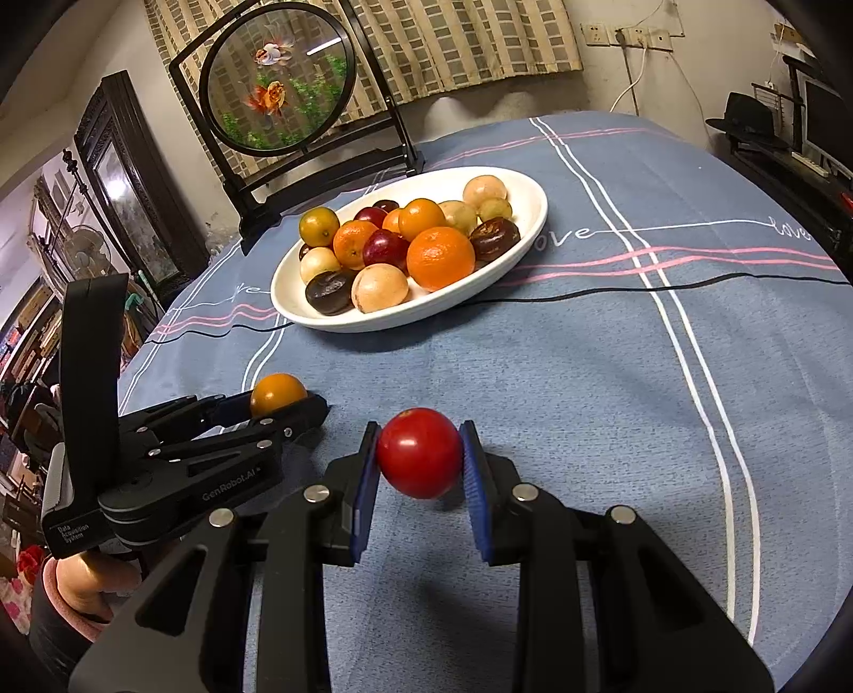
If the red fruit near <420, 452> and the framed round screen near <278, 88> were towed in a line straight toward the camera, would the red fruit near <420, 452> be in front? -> yes
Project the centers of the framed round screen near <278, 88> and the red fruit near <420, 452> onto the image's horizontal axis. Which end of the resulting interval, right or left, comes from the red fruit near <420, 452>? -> right
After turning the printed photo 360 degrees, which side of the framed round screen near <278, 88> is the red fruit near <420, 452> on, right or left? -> right
